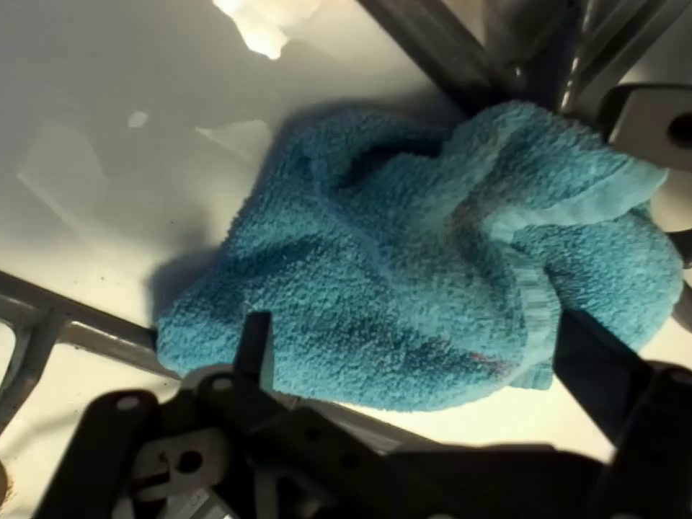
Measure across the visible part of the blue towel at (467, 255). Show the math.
Real size ≈ 17.4 cm
Edges: (211, 262), (677, 251)
Apparent size = √((677 − 211)² + (262 − 251)²) = 466 px
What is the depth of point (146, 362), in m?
0.21
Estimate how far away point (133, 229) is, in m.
0.18
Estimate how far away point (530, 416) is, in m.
0.33
